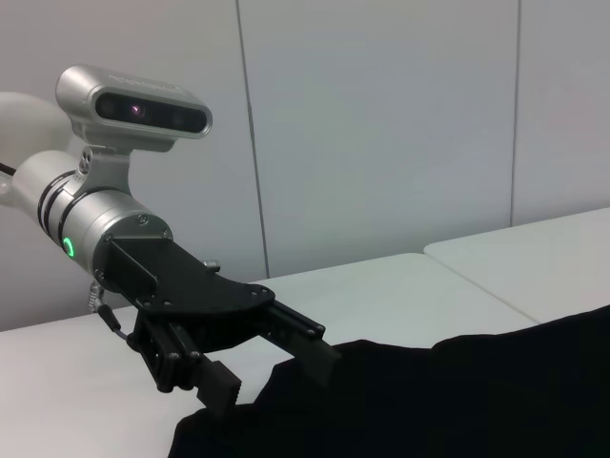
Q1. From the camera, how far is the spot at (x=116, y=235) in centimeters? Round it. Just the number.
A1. 39

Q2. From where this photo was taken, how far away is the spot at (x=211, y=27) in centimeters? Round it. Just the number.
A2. 72

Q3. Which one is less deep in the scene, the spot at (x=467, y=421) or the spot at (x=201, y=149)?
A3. spot at (x=467, y=421)

